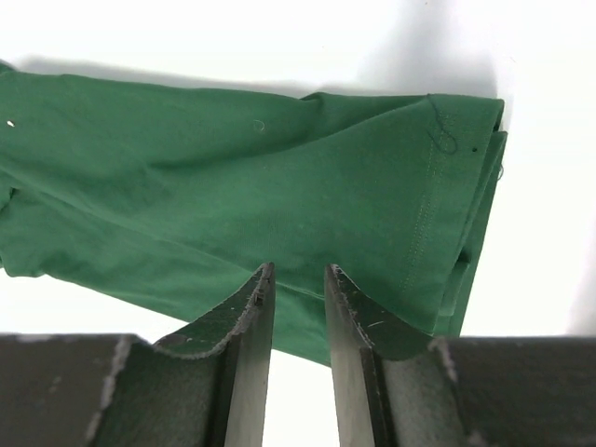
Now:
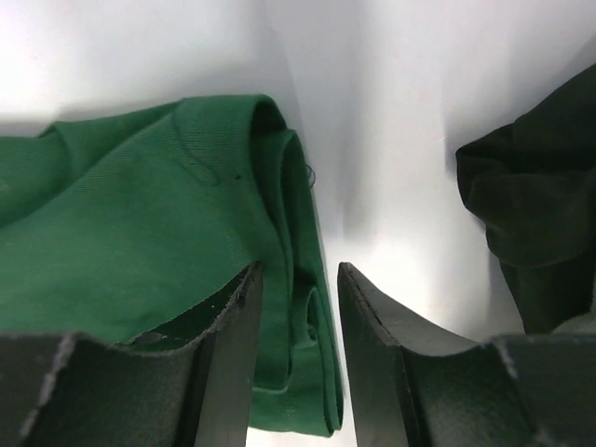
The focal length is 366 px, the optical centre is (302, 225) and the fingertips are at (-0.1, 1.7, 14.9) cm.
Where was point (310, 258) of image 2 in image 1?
[473, 240]
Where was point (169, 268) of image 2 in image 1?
[358, 218]
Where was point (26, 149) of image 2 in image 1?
[290, 105]
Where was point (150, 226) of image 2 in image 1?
[364, 180]
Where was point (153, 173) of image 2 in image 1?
[398, 138]
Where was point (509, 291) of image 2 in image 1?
out of view
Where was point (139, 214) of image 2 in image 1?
[362, 169]
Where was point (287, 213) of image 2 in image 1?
[484, 191]
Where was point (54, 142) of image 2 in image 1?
[314, 106]
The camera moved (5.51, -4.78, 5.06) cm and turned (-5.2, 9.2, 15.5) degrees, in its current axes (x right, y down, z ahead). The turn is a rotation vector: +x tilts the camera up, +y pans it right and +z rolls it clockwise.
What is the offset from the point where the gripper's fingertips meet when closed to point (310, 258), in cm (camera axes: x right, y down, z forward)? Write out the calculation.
Match in image 1: (473, 240)
Lens distortion: small
With the camera's turn undone = (473, 240) rotated by (5.2, -9.2, -15.5) degrees = (401, 171)
Shift in x = 401 - 310 = 91 px
Pixels from centre = 401 - 302 = 99 px
Depth = (focal length * move right - pixels from centre * move ahead) / shift = (366 * 5.51 - 99 * 5.06) / 91 = (2016.66 - 500.94) / 91 = 1515.72 / 91 = 16.7 cm
Right of the camera = (x - centre x) * depth / focal length = (310 - 302) * 16.7 / 366 = 0.4 cm
Down from the camera = (y - centre y) * depth / focal length = (258 - 225) * 16.7 / 366 = 1.5 cm
From the fingertips = (right, down, depth) - fingertips = (0.4, 1.5, 16.7) - (-0.1, 1.7, 14.9) = (0.5, -0.2, 1.8) cm
Between the fingers? maybe
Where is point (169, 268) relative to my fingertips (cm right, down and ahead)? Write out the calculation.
Match in image 1: (358, 218)
Lens distortion: small
With the camera's turn undone = (358, 218) rotated by (5.2, -9.2, -15.5) degrees = (291, 178)
Shift in x = 291 - 169 = 122 px
Pixels from centre = 291 - 302 = -11 px
Depth = (focal length * move right - pixels from centre * move ahead) / shift = (366 * 5.51 - (-11) * 5.06) / 122 = (2016.66 - (-55.66)) / 122 = 2072.32 / 122 = 17.0 cm
Right of the camera = (x - centre x) * depth / focal length = (169 - 302) * 17.0 / 366 = -6.2 cm
Down from the camera = (y - centre y) * depth / focal length = (268 - 225) * 17.0 / 366 = 2.0 cm
From the fingertips = (right, down, depth) - fingertips = (-6.2, 2.0, 17.0) - (-0.1, 1.7, 14.9) = (-6.1, 0.3, 2.1) cm
Between the fingers? no
